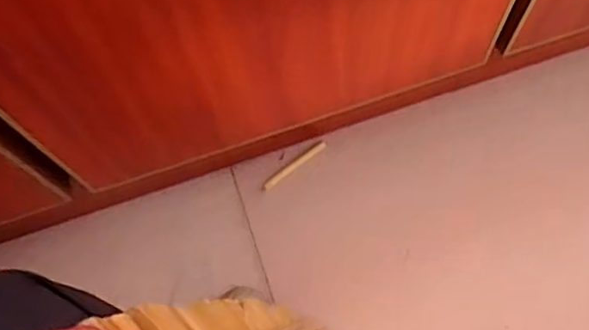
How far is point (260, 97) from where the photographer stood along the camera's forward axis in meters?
0.464

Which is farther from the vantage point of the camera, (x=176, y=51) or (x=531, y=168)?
(x=531, y=168)

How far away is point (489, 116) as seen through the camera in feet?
2.245

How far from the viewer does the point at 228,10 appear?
0.364 m

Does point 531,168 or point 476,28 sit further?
point 531,168

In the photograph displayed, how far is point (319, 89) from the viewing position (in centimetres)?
48.8

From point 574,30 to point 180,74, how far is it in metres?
0.362

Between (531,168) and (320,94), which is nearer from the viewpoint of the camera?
(320,94)

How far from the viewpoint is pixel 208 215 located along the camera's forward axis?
2.146 ft

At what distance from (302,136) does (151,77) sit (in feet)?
0.834

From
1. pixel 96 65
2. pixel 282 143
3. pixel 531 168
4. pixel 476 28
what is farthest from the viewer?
pixel 531 168

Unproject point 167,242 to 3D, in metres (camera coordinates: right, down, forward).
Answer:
(-0.136, 0.083, 0.649)

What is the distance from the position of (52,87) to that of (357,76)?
229mm

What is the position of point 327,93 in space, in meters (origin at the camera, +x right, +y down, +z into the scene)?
(0.027, -0.059, 0.496)

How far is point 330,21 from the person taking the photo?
16.16 inches

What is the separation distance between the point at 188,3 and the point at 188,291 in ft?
1.195

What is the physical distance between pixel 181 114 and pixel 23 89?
4.46 inches

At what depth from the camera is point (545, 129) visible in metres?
0.685

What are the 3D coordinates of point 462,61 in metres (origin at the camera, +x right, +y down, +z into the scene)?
(0.147, -0.091, 0.531)

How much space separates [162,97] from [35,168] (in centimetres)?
13.8

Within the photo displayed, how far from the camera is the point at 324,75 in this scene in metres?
0.469

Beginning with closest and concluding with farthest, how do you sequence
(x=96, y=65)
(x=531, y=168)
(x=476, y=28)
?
(x=96, y=65) → (x=476, y=28) → (x=531, y=168)

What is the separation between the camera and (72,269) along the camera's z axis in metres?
0.629
